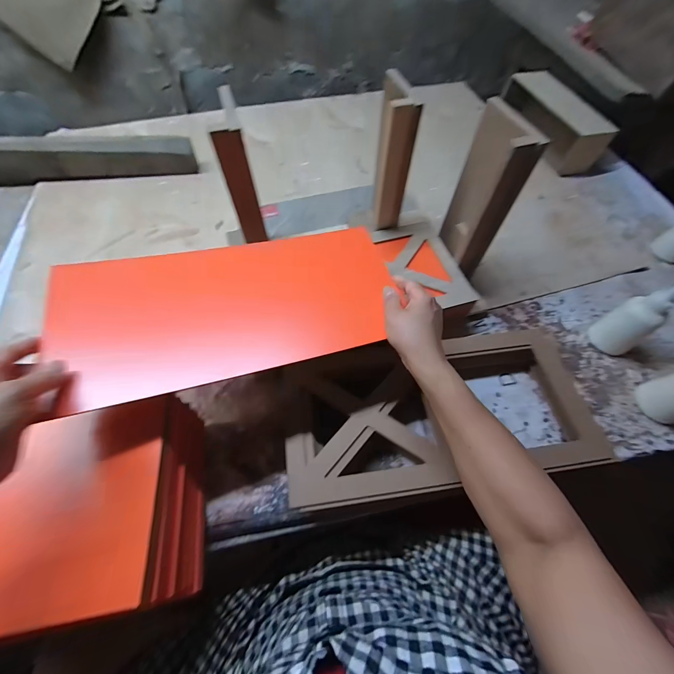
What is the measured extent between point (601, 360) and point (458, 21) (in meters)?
1.789

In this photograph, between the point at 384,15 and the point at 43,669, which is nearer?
the point at 43,669

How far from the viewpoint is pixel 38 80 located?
3.976 ft

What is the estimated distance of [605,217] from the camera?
2.313ft

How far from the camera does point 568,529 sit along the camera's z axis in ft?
0.835

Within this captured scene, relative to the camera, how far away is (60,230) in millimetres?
647

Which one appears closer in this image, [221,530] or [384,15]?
[221,530]

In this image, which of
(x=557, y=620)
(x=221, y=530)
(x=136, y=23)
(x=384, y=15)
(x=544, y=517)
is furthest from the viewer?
(x=384, y=15)

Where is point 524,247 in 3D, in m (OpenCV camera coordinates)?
(0.405, -0.193, 0.653)

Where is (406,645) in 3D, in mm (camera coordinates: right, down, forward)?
(46, 203, 199)

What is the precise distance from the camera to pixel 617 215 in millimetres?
706

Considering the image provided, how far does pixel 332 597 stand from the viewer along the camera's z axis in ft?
1.002

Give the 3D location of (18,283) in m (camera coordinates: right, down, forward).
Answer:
(-0.603, -0.102, 0.571)

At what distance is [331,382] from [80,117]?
68.18 inches

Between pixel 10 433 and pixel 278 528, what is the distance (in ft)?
0.970

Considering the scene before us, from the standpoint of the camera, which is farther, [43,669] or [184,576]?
[43,669]

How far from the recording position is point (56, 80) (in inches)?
48.09

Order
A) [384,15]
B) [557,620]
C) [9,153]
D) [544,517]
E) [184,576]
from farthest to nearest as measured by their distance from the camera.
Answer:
[384,15], [9,153], [184,576], [544,517], [557,620]

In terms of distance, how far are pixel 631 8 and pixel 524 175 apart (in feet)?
2.551

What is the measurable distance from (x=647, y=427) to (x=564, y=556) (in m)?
0.355

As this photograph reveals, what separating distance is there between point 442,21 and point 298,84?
724 millimetres

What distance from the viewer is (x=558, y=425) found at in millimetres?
448

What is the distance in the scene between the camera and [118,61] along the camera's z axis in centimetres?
123.9
